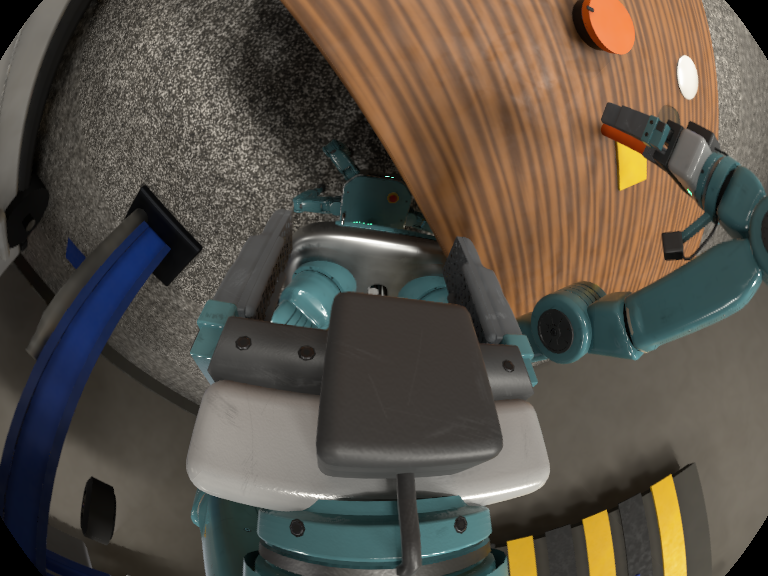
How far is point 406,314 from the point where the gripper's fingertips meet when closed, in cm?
10.7

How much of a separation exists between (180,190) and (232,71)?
74.5cm

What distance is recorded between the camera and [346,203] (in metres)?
1.06

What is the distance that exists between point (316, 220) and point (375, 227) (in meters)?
0.88

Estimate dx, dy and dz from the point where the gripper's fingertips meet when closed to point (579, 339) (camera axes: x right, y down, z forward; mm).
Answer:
(229, 86, 91)

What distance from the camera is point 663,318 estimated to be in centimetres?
15.1

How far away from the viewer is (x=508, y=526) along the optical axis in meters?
1.64

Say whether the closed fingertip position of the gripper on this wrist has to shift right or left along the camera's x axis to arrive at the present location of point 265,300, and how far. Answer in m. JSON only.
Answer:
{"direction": "left", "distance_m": 0.045}

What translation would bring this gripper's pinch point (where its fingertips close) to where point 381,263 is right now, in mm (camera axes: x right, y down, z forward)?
(1, -29, 465)

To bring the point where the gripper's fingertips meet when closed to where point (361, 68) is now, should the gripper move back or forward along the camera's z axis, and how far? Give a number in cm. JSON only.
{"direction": "forward", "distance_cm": 13.2}

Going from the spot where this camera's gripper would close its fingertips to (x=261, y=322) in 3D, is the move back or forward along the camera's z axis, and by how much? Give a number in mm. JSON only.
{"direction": "back", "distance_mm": 85}

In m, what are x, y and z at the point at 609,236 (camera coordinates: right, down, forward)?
(0.541, -0.124, 0.479)

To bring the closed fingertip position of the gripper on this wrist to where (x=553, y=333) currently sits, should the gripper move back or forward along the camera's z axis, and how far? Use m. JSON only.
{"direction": "forward", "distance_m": 0.125}

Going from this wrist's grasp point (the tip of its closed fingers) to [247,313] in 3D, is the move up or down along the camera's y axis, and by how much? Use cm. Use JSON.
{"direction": "down", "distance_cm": 3.6}

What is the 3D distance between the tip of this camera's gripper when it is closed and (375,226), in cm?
48.4

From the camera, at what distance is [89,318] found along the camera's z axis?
73.3 cm

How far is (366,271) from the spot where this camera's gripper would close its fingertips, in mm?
480

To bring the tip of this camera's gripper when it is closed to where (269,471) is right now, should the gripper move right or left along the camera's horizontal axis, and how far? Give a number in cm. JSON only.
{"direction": "left", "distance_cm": 1.7}

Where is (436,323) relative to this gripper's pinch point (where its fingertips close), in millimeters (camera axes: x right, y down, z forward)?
(17, 35, -101)

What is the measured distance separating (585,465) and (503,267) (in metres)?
2.63
